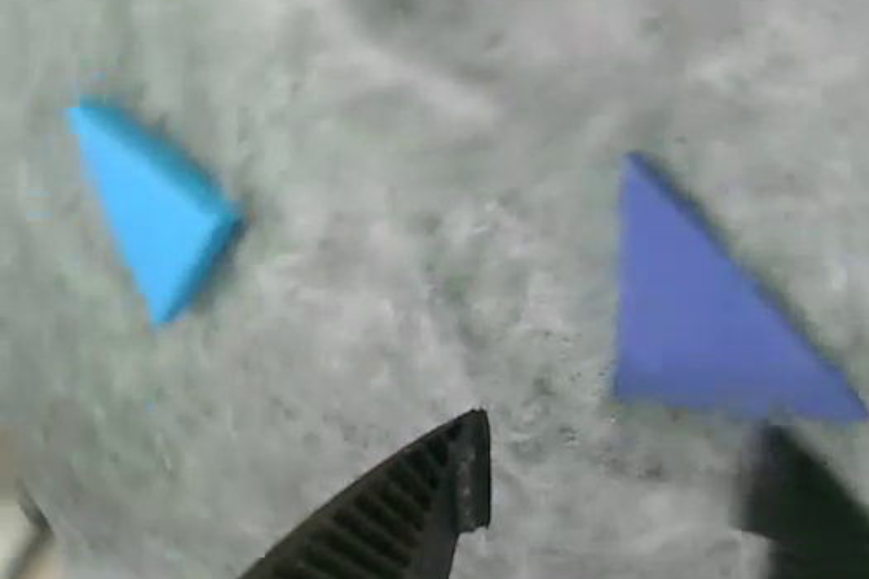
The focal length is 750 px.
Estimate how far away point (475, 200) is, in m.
0.142
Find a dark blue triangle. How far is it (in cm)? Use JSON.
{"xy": [705, 321], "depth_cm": 14.3}
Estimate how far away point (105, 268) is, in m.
0.160
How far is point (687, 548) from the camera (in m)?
0.175
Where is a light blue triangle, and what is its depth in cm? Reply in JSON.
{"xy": [158, 220], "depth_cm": 14.4}
